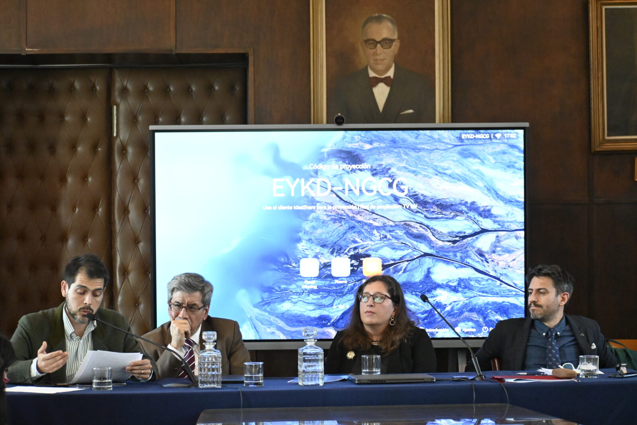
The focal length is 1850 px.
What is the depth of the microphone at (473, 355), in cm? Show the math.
Edge pixels: (424, 294), (484, 379)
True size across the line of sight ≈ 44.7 cm
Size in the image = √((484 − 424)² + (379 − 294)²) = 104 px
Distance from the camera = focal length × true size ÷ size in the image = 1850 × 44.7 ÷ 104 = 795.1 cm
